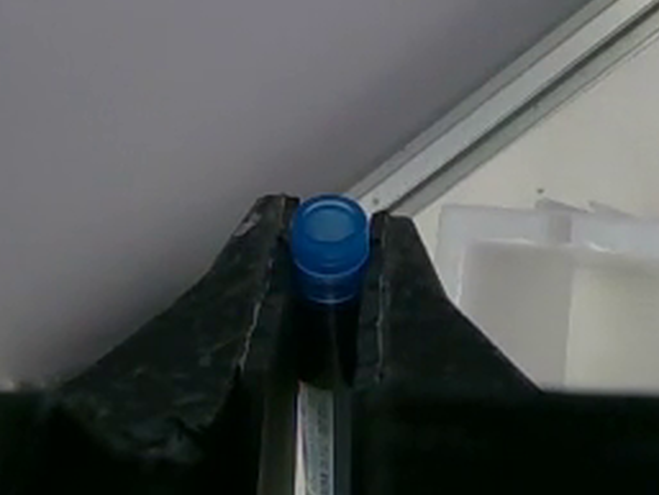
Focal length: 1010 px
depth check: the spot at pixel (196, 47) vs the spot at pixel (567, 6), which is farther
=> The spot at pixel (567, 6)
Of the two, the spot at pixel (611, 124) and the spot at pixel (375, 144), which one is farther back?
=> The spot at pixel (375, 144)
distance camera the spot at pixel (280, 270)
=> 11.6 cm
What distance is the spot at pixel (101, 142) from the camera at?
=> 32.8 cm
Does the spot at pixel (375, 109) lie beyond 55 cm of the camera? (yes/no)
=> No
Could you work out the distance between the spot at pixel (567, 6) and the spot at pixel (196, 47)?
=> 14.1 cm
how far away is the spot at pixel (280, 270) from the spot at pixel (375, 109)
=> 26.5 cm
